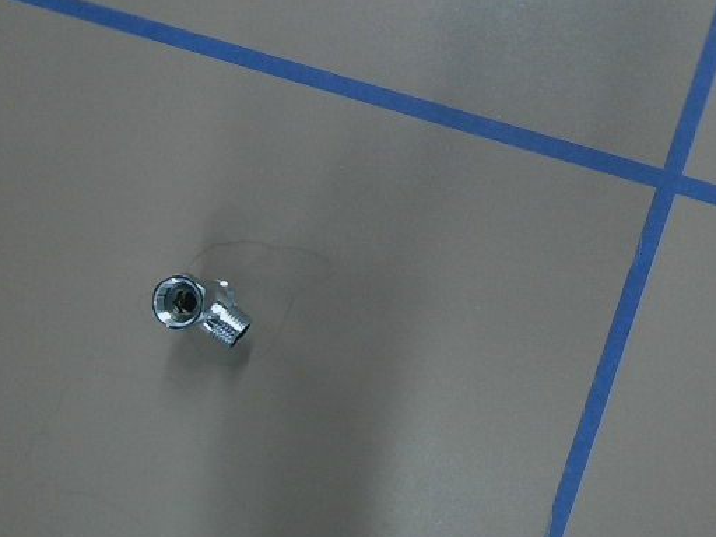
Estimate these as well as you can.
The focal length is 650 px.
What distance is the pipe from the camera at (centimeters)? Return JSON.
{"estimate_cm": 30.1}

